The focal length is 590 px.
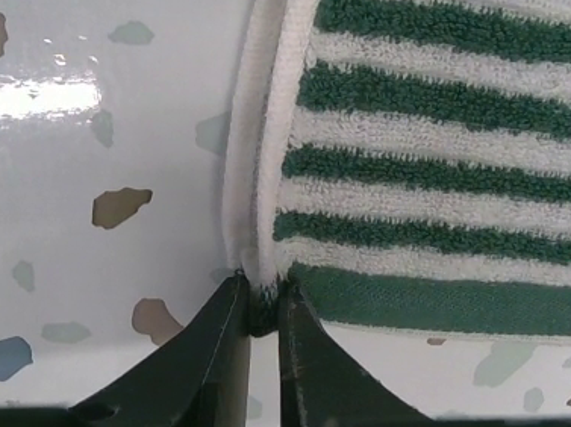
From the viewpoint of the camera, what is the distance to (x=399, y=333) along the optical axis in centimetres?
16.7

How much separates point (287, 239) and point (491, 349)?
7.7cm

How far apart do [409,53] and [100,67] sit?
6.5cm

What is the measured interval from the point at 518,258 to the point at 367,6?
0.080 m

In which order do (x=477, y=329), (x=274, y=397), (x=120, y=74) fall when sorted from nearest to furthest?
(x=274, y=397) < (x=120, y=74) < (x=477, y=329)

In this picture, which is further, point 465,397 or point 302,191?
point 465,397

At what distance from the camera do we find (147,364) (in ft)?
0.304

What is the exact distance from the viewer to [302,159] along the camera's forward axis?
0.446 ft

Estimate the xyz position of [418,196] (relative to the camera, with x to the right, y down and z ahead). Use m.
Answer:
(0.033, -0.004, 0.144)

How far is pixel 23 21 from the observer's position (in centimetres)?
11.5

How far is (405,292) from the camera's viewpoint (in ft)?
0.519

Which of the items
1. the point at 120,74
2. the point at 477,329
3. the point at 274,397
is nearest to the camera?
the point at 274,397

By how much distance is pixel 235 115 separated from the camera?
130mm

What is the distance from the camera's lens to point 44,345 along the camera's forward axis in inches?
6.01

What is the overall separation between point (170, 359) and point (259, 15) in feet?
0.230

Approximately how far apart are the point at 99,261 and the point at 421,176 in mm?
80

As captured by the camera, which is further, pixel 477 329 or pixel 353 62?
pixel 477 329

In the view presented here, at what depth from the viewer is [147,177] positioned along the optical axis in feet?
0.441

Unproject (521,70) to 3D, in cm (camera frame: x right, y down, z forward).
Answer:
(5.3, -3.2, 13.1)

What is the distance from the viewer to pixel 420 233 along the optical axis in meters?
0.150

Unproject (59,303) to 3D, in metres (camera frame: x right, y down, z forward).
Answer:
(-0.056, 0.022, 0.147)

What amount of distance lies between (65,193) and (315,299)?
0.067 m

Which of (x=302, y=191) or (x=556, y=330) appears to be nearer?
(x=302, y=191)
